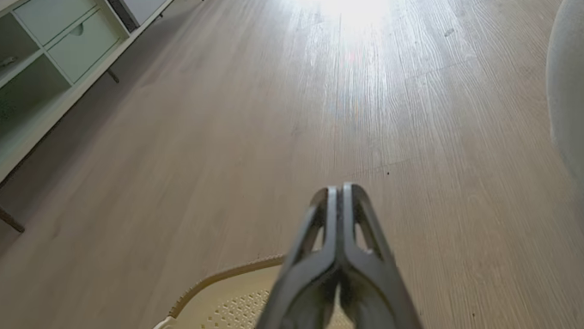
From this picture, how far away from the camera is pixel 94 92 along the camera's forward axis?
2.09 meters

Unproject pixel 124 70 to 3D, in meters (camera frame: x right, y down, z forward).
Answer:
(-0.838, -0.478, 2.185)

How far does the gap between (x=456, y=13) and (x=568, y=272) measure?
86.1cm

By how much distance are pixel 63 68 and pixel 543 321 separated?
158.4 centimetres

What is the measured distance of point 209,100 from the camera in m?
1.45

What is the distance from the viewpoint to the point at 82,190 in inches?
53.10

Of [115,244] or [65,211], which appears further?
[65,211]

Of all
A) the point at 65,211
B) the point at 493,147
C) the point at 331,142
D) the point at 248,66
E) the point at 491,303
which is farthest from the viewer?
the point at 248,66

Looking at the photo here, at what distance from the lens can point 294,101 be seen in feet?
3.88

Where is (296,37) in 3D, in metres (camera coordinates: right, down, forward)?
(0.018, -0.468, 1.535)

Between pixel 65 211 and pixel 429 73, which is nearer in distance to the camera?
pixel 429 73

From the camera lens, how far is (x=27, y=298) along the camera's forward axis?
41.29 inches

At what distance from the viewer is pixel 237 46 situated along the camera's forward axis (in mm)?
1717

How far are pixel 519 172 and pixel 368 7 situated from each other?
3.228 feet

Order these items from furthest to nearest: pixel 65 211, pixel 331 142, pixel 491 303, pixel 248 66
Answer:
pixel 248 66 → pixel 65 211 → pixel 331 142 → pixel 491 303

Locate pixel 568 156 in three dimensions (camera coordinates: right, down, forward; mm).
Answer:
(329, -8, 473)

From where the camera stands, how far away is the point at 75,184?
140.6 cm

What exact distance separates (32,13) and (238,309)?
4.465 ft

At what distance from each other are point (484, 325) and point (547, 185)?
247 millimetres

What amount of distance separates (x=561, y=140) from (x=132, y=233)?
922 millimetres

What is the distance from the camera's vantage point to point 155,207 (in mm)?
1092

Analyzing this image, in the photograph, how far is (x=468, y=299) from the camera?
22.18 inches

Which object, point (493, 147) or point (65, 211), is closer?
point (493, 147)
